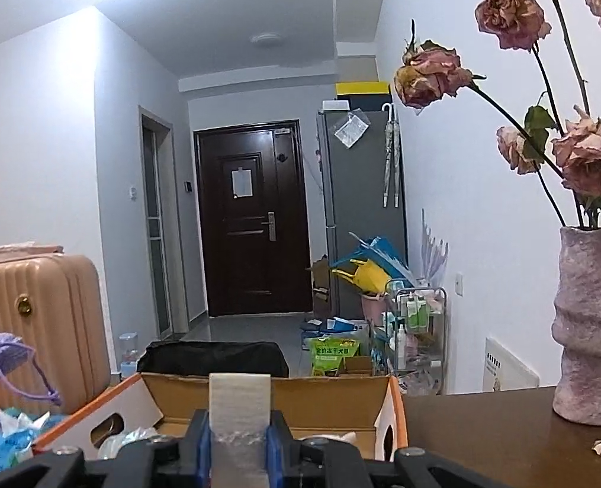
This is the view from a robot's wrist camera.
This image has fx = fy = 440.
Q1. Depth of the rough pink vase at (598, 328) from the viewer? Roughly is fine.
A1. 0.4 metres

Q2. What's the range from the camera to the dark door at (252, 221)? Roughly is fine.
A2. 4.9 metres

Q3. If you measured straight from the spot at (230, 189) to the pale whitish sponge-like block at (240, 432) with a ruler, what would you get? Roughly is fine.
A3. 4.9 metres

